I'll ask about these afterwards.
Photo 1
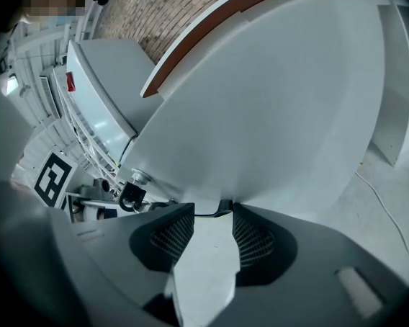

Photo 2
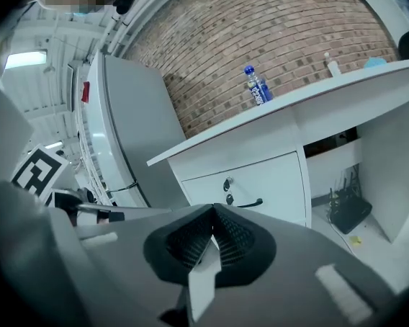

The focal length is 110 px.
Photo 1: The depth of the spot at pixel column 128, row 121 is 466 millimetres.
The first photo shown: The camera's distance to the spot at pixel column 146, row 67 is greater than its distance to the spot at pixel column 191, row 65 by 362 millimetres.
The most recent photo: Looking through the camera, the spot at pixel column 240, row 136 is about 192 millimetres away.
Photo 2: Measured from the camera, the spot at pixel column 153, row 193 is 526 millimetres away.
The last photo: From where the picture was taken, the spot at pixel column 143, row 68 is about 588 millimetres away.
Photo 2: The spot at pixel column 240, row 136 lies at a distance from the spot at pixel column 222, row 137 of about 36 millimetres.
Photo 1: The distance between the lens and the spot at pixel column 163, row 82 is 276 millimetres.
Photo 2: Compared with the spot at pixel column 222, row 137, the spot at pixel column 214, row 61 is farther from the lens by 366 millimetres.
